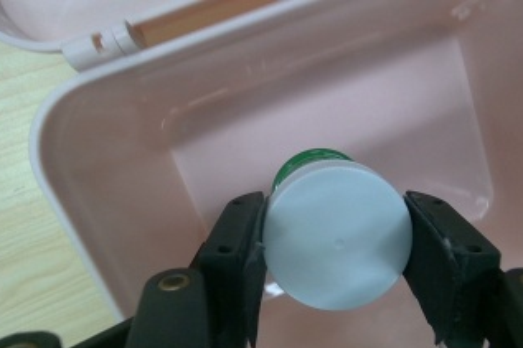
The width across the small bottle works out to 40 mm.
